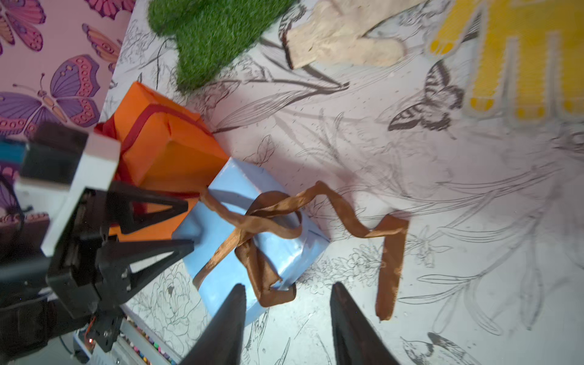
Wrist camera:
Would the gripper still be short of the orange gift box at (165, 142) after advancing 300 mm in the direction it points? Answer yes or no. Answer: No
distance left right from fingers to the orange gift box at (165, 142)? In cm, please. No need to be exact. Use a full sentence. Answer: In the left-right direction, the orange gift box at (165, 142) is displaced from the claw by 15 cm to the left.
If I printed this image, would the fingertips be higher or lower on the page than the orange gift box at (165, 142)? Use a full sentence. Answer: The fingertips are lower in the image.
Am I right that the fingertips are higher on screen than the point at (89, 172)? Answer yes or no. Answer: No.
